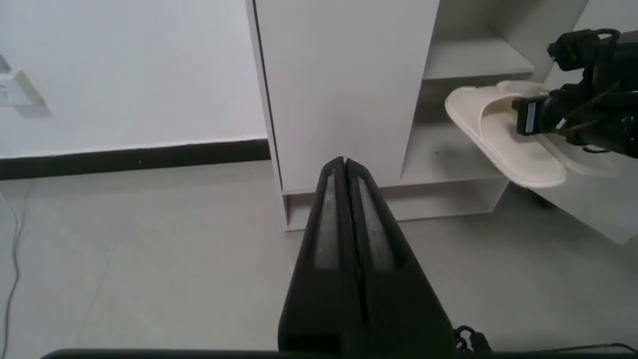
### I need to know which of the surface at [116, 170] and the white slippers at [503, 125] is farther from the camera.
the surface at [116, 170]

### What's the z-distance of the surface at [265, 93] from the camera in centimeters?
40.2 centimeters

### What distance is the surface at [556, 196] from the camera at in centimeters?
49.2 centimeters

### Distance from the white slippers at [503, 125] to the surface at [273, 78] in centimeters?
26.2 centimeters

### Which is closer to the camera if you compare the surface at [269, 340] and the surface at [393, 66]?
the surface at [393, 66]

### What's the z-distance of the surface at [270, 243] from the camera in centimeters?
60.6 centimeters

